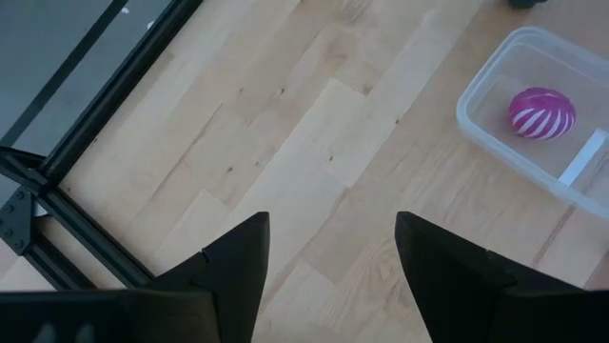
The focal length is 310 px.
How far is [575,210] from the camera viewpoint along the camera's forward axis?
30.4cm

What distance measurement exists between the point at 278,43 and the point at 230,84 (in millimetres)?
77

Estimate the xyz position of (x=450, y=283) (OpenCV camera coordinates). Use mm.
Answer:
(34, 26, 73)

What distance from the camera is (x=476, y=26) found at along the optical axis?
350 mm

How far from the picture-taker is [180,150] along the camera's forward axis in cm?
37.0

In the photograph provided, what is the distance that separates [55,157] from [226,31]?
26.0cm

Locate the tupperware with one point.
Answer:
(495, 134)

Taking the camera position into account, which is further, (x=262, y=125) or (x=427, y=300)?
(x=262, y=125)

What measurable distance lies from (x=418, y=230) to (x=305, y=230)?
25.3cm

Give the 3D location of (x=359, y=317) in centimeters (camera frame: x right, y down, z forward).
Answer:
(5.3, 14.7, 31.4)

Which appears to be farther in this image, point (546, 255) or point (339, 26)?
point (339, 26)

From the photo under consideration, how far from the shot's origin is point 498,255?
0.235ft

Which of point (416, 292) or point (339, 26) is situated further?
point (339, 26)

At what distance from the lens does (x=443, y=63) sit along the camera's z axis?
347mm

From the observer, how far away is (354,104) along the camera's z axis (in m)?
0.352

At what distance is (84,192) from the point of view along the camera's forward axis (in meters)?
0.378

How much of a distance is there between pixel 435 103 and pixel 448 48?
0.225ft

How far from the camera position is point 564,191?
0.274m
